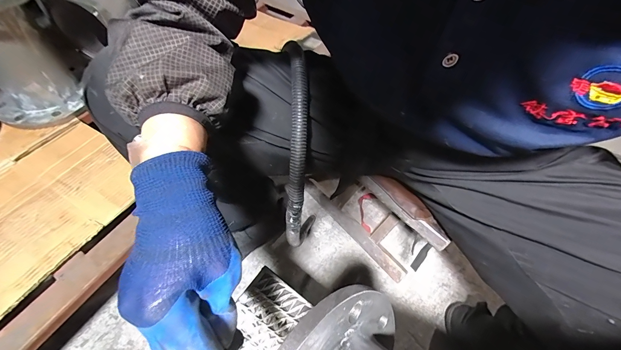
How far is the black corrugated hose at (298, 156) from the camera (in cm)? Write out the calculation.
Edges: (296, 41), (300, 245)
Actual size ≈ 28.4 cm
Apparent size = √((300 - 296)² + (245 - 41)²) = 204 px
Focal length ≈ 280 px
Distance from the camera = focal length · actual size / apparent size = 280 · 28.4 / 204 = 39.0 cm
